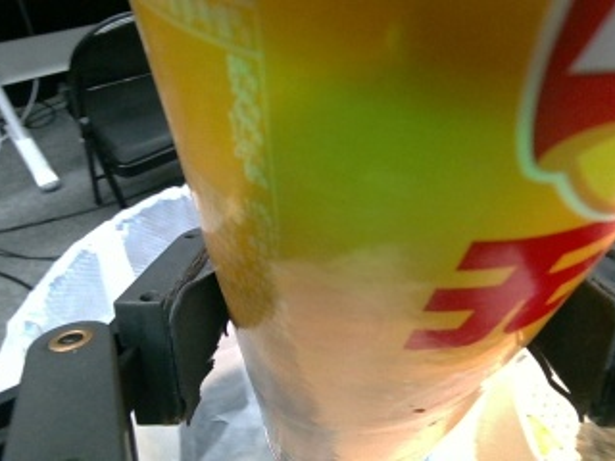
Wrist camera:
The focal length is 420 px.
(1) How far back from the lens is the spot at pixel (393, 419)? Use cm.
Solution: Around 7.8 centimeters.
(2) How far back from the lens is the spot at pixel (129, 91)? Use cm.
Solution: Around 130.7 centimeters.
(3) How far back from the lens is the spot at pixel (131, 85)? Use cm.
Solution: Around 132.9 centimeters.
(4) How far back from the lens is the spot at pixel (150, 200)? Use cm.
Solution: Around 29.1 centimeters.
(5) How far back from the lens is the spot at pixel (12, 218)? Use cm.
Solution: Around 148.9 centimeters.
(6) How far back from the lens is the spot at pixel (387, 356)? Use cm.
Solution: Around 6.0 centimeters.
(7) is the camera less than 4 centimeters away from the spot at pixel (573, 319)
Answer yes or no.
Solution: no
